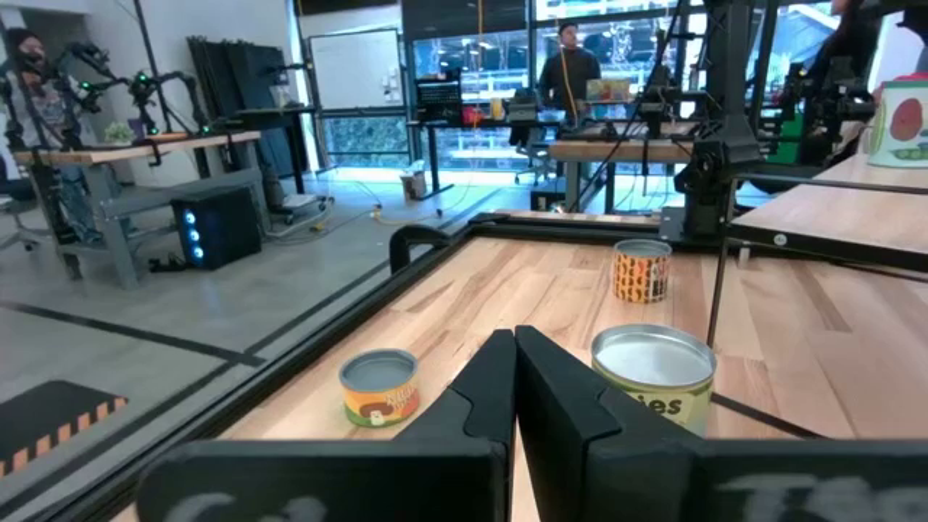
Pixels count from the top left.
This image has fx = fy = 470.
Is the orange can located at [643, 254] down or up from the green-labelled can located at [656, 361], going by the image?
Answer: up
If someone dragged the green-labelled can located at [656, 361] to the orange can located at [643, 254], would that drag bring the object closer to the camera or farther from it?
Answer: farther
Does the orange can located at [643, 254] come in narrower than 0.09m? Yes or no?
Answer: yes
